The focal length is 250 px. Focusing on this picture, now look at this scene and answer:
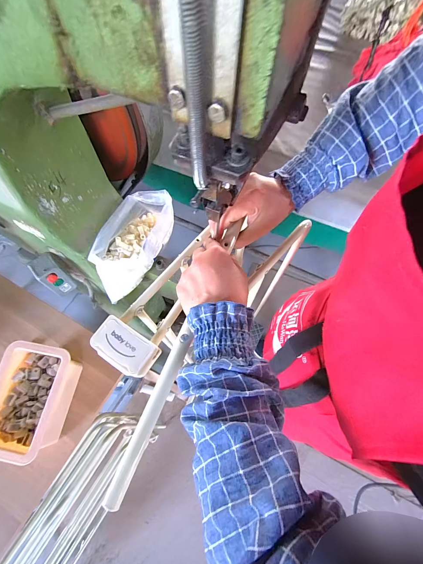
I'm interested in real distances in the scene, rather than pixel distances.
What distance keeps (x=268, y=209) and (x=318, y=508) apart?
31.4 cm

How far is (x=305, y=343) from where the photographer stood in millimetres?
357

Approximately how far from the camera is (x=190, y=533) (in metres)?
0.90

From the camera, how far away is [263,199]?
33.1 centimetres

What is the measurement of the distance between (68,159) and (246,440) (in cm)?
46.0

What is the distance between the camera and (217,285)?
277 millimetres

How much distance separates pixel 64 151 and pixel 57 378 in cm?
39.9

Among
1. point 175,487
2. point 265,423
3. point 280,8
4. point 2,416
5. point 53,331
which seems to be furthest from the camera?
point 175,487

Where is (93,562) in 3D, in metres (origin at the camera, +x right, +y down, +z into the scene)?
(-0.502, 1.191, 0.865)

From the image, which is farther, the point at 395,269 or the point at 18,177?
the point at 18,177

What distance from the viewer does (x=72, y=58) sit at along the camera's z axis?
0.19 m

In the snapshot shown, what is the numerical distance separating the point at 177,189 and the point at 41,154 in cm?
46.3

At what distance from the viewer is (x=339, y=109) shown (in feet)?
1.09

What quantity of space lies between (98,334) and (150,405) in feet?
0.40

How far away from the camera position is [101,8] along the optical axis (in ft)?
0.52

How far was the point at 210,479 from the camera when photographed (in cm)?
17.7

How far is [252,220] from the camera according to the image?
0.36m

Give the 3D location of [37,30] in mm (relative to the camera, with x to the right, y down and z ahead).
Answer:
(-110, -153, 177)

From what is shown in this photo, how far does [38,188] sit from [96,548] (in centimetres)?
139.7

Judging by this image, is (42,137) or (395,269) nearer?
(395,269)

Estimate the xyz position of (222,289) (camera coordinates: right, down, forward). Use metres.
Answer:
(0.011, 0.013, 0.274)

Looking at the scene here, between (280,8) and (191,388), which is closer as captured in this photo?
(280,8)

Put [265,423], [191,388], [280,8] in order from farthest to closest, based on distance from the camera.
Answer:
1. [191,388]
2. [265,423]
3. [280,8]
